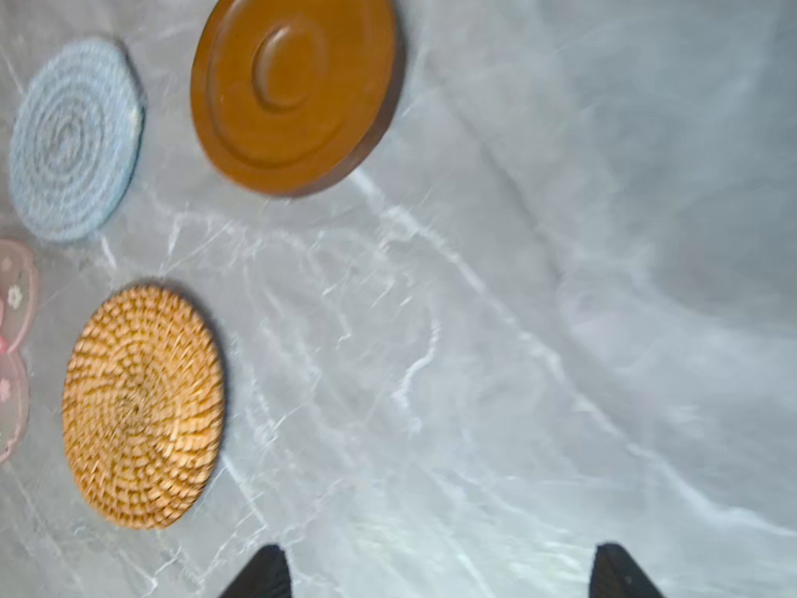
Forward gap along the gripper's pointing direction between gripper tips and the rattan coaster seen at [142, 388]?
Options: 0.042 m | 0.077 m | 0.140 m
0.140 m
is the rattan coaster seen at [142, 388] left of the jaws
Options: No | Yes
Yes
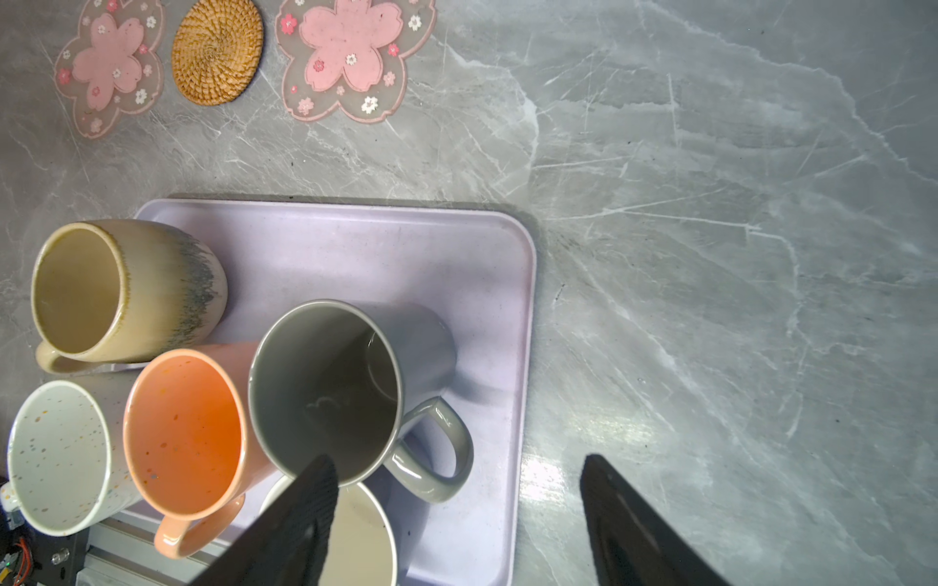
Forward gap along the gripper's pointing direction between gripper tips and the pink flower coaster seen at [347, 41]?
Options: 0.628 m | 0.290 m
0.290 m
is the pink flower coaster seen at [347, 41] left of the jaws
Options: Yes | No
Yes
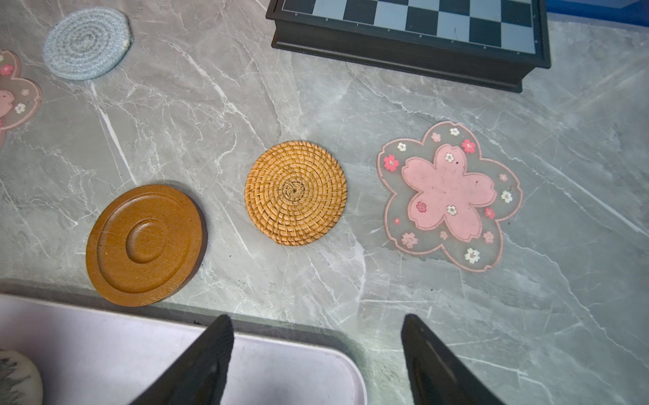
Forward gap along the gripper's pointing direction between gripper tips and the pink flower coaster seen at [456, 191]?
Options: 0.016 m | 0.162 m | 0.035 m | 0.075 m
0.162 m
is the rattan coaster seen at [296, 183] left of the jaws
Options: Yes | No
Yes
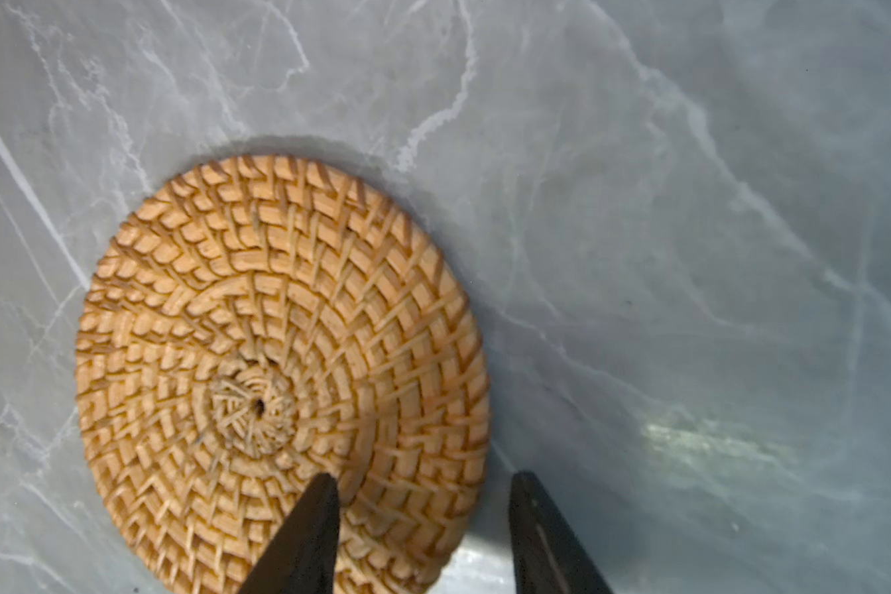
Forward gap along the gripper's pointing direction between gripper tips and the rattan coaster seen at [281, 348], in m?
0.019 m.
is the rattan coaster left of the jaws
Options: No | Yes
Yes
